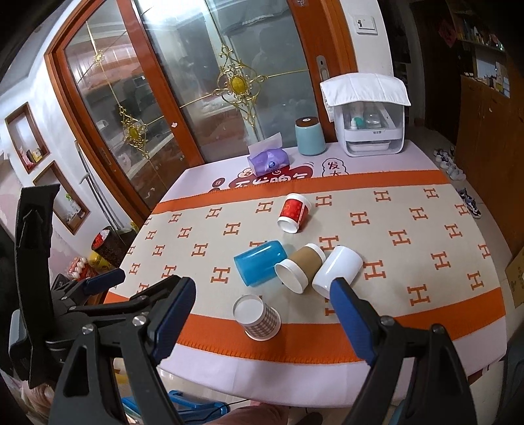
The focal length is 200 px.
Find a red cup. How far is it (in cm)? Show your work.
Position in the image: (297, 207)
Edge pixels: (287, 232), (301, 195)
Size in the image = √((301 − 287)² + (232 − 195)²) = 40 px
True size ≈ 9.6 cm
Depth = focal length × true size ÷ size in the image = 200 × 9.6 ÷ 40 = 48.0 cm
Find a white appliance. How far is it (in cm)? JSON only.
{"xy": [364, 105], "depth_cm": 51.3}
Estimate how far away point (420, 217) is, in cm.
39.2
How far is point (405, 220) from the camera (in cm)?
40.5
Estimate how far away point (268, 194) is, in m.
0.62
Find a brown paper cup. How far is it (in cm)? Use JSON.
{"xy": [297, 270], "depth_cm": 34.0}
